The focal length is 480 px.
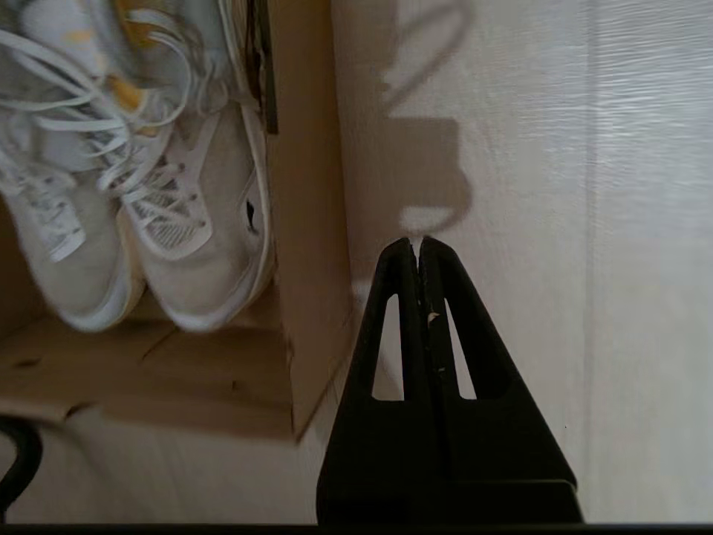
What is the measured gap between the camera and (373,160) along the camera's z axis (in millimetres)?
366

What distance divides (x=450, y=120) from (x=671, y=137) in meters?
0.151

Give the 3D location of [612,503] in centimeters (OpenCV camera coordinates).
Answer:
(24.2, 22.3, 43.7)

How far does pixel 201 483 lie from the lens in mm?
576

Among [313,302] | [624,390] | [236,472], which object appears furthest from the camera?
[236,472]

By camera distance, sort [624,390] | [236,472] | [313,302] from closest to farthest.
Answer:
[313,302] → [624,390] → [236,472]

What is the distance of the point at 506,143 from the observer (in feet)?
1.122

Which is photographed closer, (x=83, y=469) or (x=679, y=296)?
(x=679, y=296)

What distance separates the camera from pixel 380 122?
35.5 centimetres

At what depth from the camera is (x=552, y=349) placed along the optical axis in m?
0.393

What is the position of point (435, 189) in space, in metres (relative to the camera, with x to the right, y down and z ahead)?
(0.061, -0.060, 0.366)

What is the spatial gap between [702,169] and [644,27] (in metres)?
0.104

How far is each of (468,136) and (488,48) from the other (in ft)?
0.195

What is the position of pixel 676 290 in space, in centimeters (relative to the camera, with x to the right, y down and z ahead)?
(24.3, 1.7, 35.0)

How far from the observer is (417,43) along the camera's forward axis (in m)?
0.330

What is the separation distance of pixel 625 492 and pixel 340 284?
13.34 inches

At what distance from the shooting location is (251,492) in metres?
0.558

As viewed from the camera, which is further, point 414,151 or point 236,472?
point 236,472

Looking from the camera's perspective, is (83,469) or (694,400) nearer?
(694,400)

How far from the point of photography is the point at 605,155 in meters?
0.329

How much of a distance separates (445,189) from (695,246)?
18.8 centimetres

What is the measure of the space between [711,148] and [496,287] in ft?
0.576

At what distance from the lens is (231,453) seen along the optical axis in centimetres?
54.0
